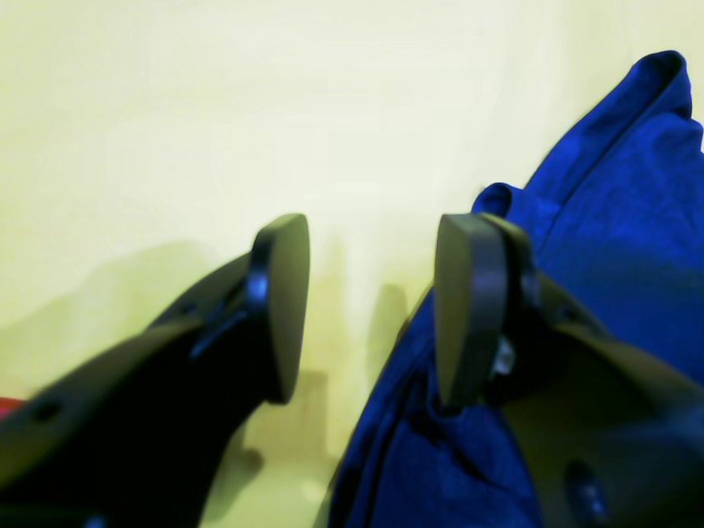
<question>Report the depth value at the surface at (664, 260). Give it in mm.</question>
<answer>221 millimetres or so.</answer>
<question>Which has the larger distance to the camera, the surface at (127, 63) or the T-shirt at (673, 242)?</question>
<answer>It's the T-shirt at (673, 242).</answer>
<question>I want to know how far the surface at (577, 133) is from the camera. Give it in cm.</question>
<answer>It's 19.9 centimetres away.</answer>
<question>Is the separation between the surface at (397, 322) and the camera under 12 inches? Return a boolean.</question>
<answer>True</answer>
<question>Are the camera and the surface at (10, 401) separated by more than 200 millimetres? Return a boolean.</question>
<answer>False</answer>
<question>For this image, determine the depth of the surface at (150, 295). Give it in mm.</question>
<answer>The depth is 156 millimetres.</answer>
